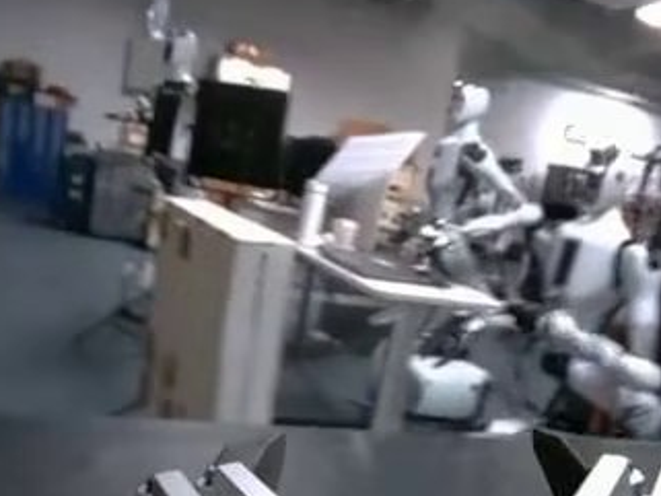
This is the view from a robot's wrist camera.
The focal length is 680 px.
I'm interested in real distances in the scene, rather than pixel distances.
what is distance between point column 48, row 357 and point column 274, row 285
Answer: Straight line: 211 cm.
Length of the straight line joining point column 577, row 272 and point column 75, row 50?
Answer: It's about 625 cm.
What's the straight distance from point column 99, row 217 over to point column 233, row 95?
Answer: Best guess: 399 cm.
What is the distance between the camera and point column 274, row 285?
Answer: 127 cm, roughly.
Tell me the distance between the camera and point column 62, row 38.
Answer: Around 699 cm.
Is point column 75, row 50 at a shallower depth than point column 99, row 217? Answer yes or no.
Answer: No
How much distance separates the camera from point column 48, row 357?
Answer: Approximately 302 cm.
